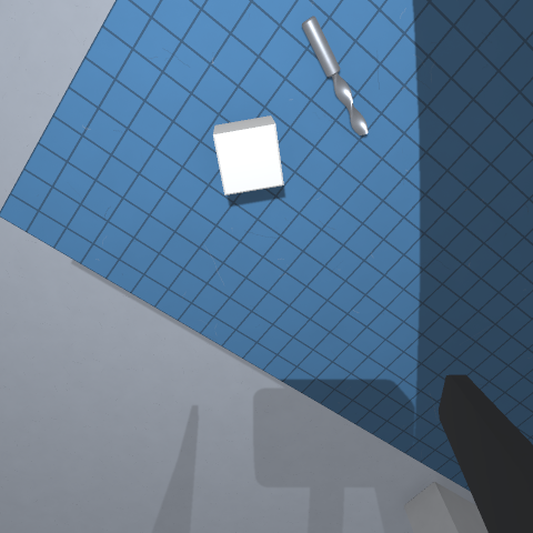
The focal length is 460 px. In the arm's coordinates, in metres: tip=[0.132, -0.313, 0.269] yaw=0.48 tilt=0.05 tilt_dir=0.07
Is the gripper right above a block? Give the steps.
Block: at (248, 154)
Going straight down, the gripper lands at: (225, 145)
Error right in the picture: about 0.018 m
Error up in the picture: about -0.007 m
Picture right, in the arm's axes = (cos(yaw), sin(yaw)) = (cos(0.48), sin(0.48)) = (0.887, 0.462)
Picture up, in the arm's axes = (-sin(yaw), cos(yaw)) = (-0.462, 0.887)
Move = error right * picture right + error up * picture up = 0.018 * (0.887, 0.462) + (-0.007) * (-0.462, 0.887) = (0.019, 0.002) m
Target = tip + move = (0.132, -0.313) + (0.019, 0.002) = (0.151, -0.311) m
Distance to move = sqrt(0.019^2 + 0.002^2) = 0.019 m
Lined up (within 0.02 m)? 0.019 < 0.02, so yes
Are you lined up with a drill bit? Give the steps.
Drill bit: at (332, 71)
Going straight down, the gripper lands at: (225, 145)
Error right in the picture: about 0.090 m
Error up in the picture: about 0.054 m
Picture right, in the arm's axes = (cos(yaw), sin(yaw)) = (cos(0.48), sin(0.48)) = (0.887, 0.462)
Picture up, in the arm's axes = (-sin(yaw), cos(yaw)) = (-0.462, 0.887)
Move = error right * picture right + error up * picture up = 0.090 * (0.887, 0.462) + 0.054 * (-0.462, 0.887) = (0.055, 0.089) m
Target = tip + move = (0.132, -0.313) + (0.055, 0.089) = (0.187, -0.224) m
Distance to move = sqrt(0.055^2 + 0.089^2) = 0.105 m
Lined up (within 0.02 m)? 0.105 >= 0.02, so no
